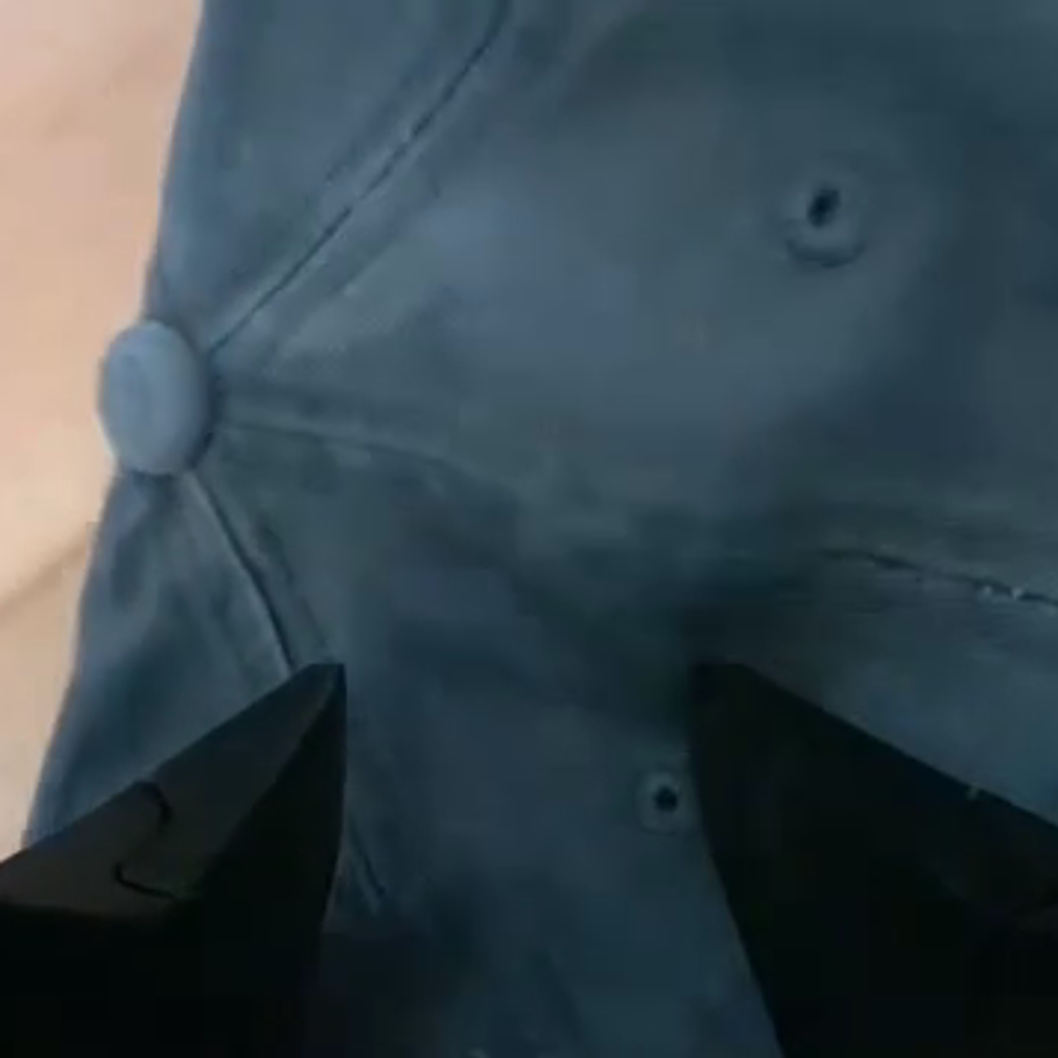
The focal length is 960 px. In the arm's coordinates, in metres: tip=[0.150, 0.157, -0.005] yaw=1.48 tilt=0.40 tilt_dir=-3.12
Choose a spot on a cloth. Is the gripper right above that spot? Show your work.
Cloth: pixel (754, 330)
Going straight down, the gripper lands at: (491, 710)
Error right in the image ≈ 0.027 m
Error up in the image ≈ 0.042 m
Image right, in the arm's axes = (cos(yaw), sin(yaw)) = (cos(1.48), sin(1.48)) = (0.091, 0.996)
Image up, in the arm's axes = (-sin(yaw), cos(yaw)) = (-0.996, 0.091)
Move = error right * image right + error up * image up = 0.027 * (0.091, 0.996) + 0.042 * (-0.996, 0.091) = (-0.039, 0.031) m
Target = tip + move = (0.150, 0.157) + (-0.039, 0.031) = (0.111, 0.188) m
Distance to move = sqrt((-0.039)^2 + 0.031^2) = 0.050 m
Lined up (within 0.02 m)? 0.050 >= 0.02, so no
